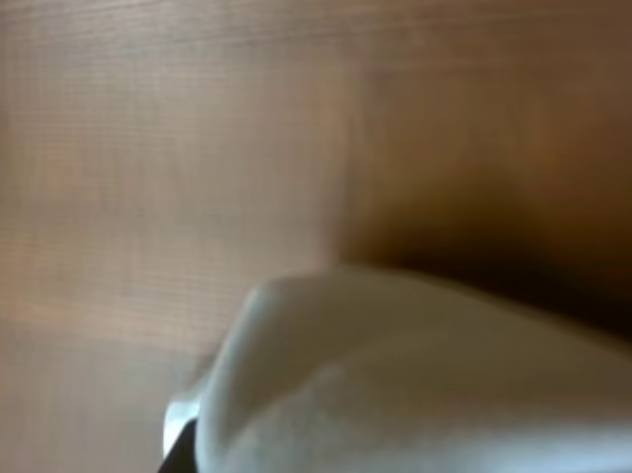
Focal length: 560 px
how about the spot at pixel (517, 322), is it farther than 7 centimetres from the camera
Format: JSON
=> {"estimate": true}
What is the depth value of the spot at pixel (565, 260)? Use centimetres. Roughly is fine. Format: JSON
=> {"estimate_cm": 16}
What's the depth of the spot at pixel (558, 351) in this frame? Use centimetres. Roughly is fine. Format: JSON
=> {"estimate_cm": 15}
Can you tell how far the spot at pixel (558, 131) is from the camera? Use centimetres. Roughly is fine. Format: JSON
=> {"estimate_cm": 14}
How far does the spot at pixel (33, 393) lie from the point of view of this shot? Use centimetres. Roughly is fine. Format: JSON
=> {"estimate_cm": 22}
What's the depth of the spot at pixel (541, 267) in this frame? Use centimetres. Roughly is fine. Format: JSON
=> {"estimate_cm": 16}
Depth reading at the spot at pixel (128, 121)? Use centimetres. Roughly is fine. Format: JSON
=> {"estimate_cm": 17}
Distance between the spot at pixel (517, 322) and the spot at pixel (128, 121) please
Use centimetres. Roughly is fine. Format: JSON
=> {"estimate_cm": 12}
